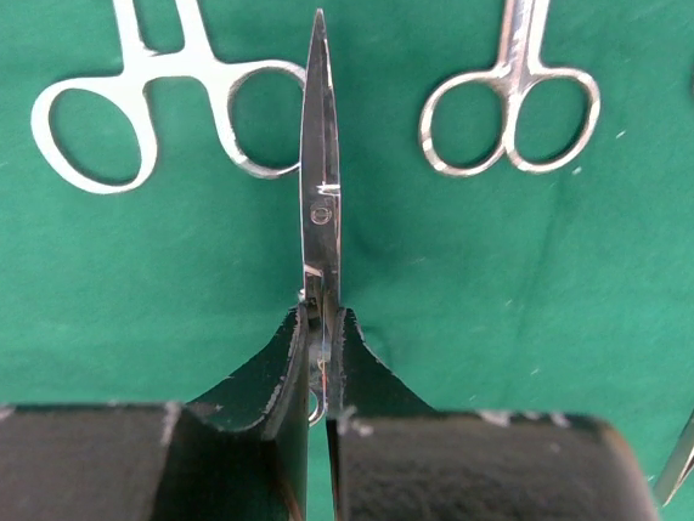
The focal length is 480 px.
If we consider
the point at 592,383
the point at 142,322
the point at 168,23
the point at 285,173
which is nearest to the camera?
the point at 168,23

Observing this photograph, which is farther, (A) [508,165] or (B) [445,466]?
(A) [508,165]

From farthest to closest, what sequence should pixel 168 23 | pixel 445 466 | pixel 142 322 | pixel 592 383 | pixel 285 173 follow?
pixel 592 383 → pixel 142 322 → pixel 285 173 → pixel 168 23 → pixel 445 466

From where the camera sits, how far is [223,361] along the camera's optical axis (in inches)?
6.71

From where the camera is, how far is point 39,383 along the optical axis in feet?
0.554

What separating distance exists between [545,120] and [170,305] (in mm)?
125

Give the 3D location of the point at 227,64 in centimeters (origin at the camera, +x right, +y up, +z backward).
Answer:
(-2.9, 4.7, -11.4)

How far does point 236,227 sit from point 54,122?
5.3cm

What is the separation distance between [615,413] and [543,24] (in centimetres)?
17.2

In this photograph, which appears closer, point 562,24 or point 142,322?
point 562,24

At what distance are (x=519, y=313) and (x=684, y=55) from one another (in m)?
0.090

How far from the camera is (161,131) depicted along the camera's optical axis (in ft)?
0.401

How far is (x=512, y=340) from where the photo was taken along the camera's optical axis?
17.7cm

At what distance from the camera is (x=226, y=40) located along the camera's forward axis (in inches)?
4.40

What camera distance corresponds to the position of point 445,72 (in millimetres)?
120

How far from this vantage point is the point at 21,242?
5.37 inches

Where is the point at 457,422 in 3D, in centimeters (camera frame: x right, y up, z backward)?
(0.7, -1.1, -3.2)

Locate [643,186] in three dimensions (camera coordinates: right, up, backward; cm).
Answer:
(9.0, 2.2, -14.4)

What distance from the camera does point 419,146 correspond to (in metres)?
0.131

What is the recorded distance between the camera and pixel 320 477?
1.99 inches

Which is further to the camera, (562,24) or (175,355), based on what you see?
(175,355)

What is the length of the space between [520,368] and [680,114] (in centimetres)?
10.2

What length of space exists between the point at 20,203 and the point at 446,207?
0.120 m
